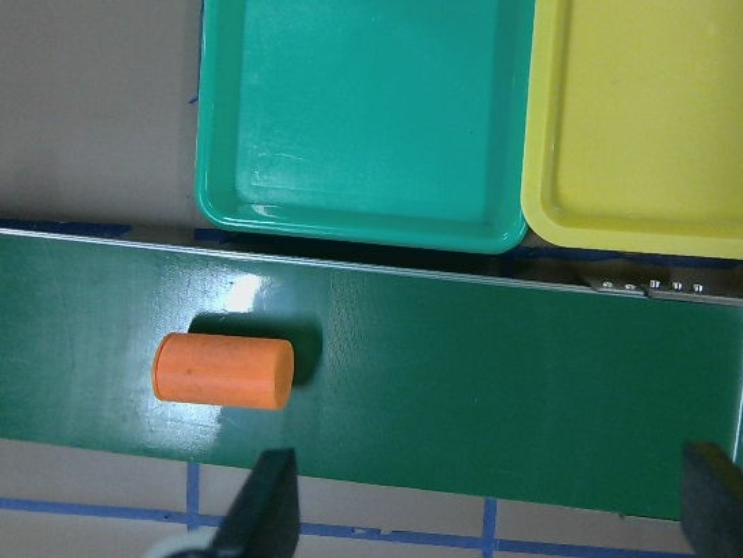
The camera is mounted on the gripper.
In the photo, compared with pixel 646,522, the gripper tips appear higher.
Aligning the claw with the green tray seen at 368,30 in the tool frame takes 66 millimeters to the left and 174 millimeters up.
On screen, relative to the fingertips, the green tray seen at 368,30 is higher.
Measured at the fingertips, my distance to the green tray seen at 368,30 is 389 millimeters.
